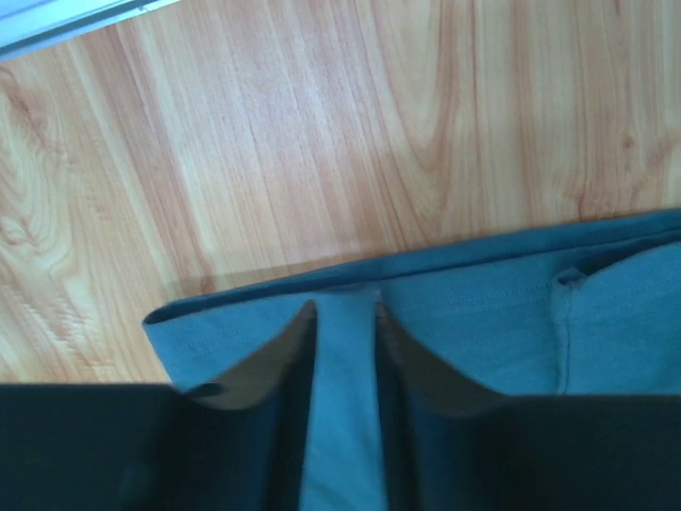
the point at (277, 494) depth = 69mm
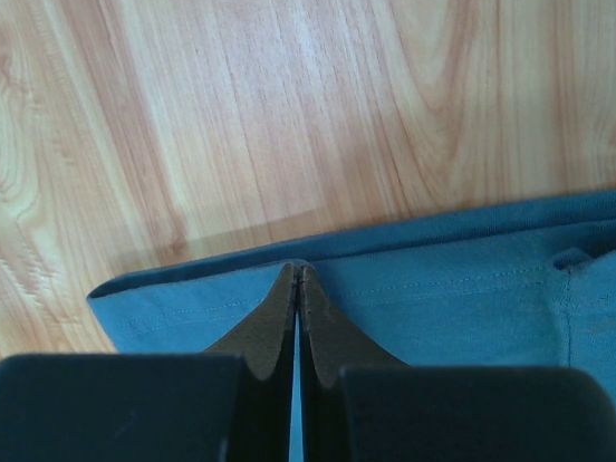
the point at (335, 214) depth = 161mm
